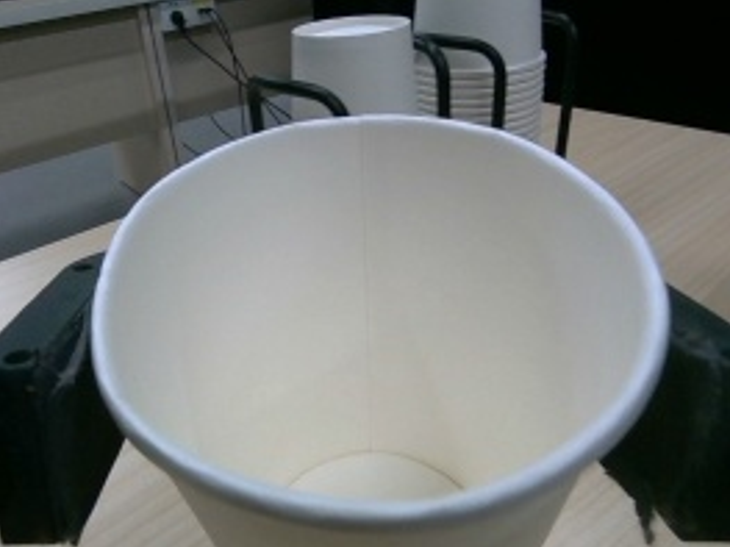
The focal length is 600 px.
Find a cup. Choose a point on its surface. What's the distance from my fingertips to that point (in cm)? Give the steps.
Where the fingertips would meet: pixel (351, 282), depth ≈ 11.4 cm
Cup: pixel (378, 354), depth ≈ 12.2 cm
Ahead = object depth - fingertip depth = 12.2 - 11.4 = 0.8 cm
Right of the fingertips ≈ 0.6 cm
Down from the fingertips ≈ 1.5 cm
Distance = sqrt(ahead^2 + right^2 + down^2) = sqrt(0.8^2 + 0.6^2 + 1.5^2) = 1.8 cm
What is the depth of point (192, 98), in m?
1.820
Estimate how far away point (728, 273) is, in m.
0.324
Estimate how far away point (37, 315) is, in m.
0.076
